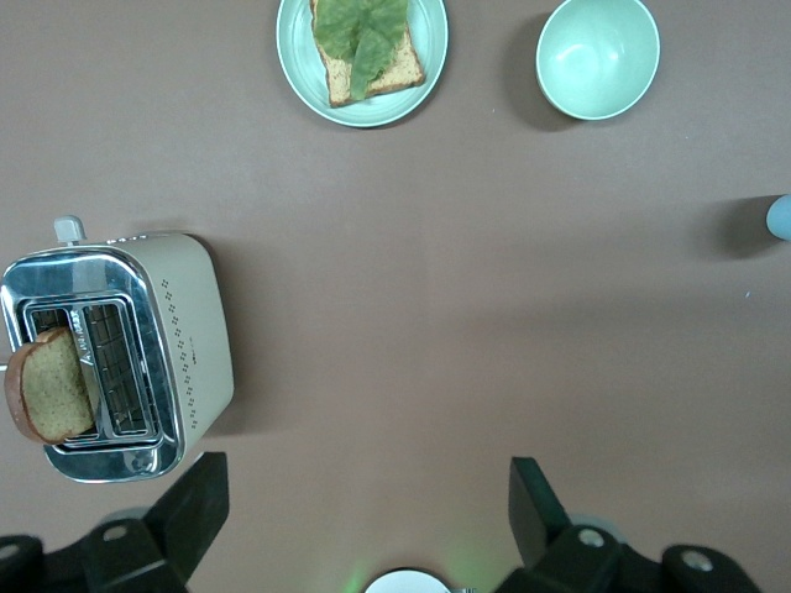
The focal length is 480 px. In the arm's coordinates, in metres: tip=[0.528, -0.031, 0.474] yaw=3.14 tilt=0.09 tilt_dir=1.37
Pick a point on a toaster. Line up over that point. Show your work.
Toaster: pixel (139, 302)
Spot straight below the gripper: (397, 285)
Error right in the image ≈ -0.247 m
Error up in the image ≈ 0.015 m (measured in the arm's xy plane; from this camera angle, the point appears below the landing spot)
Image right, in the arm's axes = (cos(yaw), sin(yaw)) = (cos(3.14), sin(3.14)) = (-1.000, 0.002)
Image up, in the arm's axes = (-sin(yaw), cos(yaw)) = (-0.002, -1.000)
Move = error right * image right + error up * image up = -0.247 * (-1.000, 0.002) + 0.015 * (-0.002, -1.000) = (0.247, -0.015) m
Goal = tip + move = (0.528, -0.031) + (0.247, -0.015) = (0.775, -0.046) m
Distance to move = sqrt(0.247^2 + (-0.015)^2) = 0.247 m
Lined up to begin with (within 0.02 m)? 0.247 >= 0.02, so no
